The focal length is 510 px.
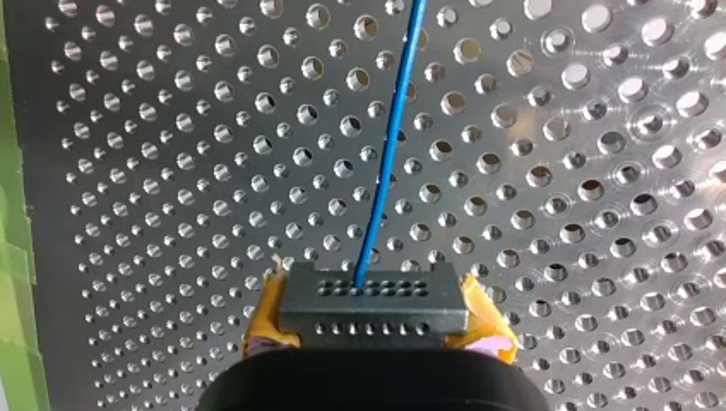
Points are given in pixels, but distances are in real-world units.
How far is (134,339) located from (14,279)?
0.091m

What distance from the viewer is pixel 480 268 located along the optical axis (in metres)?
0.237

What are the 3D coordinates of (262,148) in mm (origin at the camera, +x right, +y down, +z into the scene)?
(-48, -34, 241)

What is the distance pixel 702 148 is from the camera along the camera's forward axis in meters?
0.186

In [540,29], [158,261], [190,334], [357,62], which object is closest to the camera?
[540,29]

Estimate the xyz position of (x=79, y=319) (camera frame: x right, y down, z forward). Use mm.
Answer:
(-185, 64, 335)

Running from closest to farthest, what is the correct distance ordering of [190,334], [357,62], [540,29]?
[540,29] < [357,62] < [190,334]

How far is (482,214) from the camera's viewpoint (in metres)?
0.222

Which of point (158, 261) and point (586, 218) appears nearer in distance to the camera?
point (586, 218)

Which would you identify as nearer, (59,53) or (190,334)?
(59,53)

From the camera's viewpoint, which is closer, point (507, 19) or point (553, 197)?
point (507, 19)

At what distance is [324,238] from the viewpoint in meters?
0.251

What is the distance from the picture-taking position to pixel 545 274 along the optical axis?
0.226 m

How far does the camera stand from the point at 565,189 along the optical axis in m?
0.207

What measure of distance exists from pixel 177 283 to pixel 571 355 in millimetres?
212

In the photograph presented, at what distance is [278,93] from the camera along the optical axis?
224 millimetres

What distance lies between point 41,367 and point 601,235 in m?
0.382

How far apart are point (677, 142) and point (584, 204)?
0.039 meters

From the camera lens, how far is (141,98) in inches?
9.67

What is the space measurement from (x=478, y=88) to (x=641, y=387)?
0.514 ft

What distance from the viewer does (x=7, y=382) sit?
15.67 inches

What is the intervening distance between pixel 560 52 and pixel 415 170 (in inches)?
2.87

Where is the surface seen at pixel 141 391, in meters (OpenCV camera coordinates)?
(-0.152, 0.116, 0.351)
